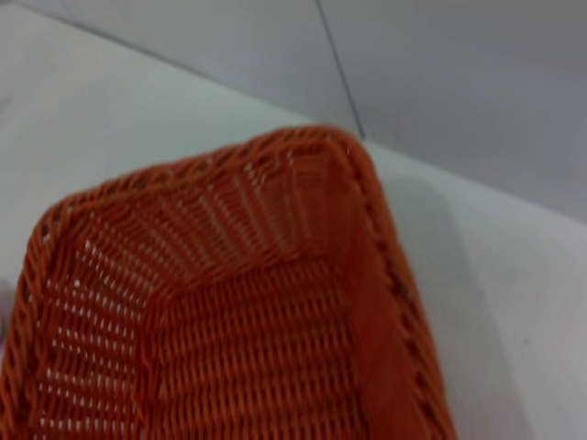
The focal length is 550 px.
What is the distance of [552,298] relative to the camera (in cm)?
34.2

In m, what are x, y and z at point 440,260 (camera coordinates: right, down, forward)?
(0.095, 0.027, 0.376)

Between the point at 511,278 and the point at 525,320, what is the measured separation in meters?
0.029

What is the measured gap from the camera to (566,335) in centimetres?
32.9

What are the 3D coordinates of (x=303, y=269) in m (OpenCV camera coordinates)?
(0.003, 0.036, 0.413)

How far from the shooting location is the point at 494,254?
14.44 inches

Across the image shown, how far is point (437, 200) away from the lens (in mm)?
398

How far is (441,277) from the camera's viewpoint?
14.56 inches

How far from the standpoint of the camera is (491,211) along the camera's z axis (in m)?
0.383

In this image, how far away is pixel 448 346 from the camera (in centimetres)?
34.6

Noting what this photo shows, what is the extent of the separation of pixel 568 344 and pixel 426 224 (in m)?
0.117

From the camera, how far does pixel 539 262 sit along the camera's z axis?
0.355 meters

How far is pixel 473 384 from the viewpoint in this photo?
0.331 meters

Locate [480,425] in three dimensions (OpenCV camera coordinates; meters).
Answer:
(0.103, 0.116, 0.319)
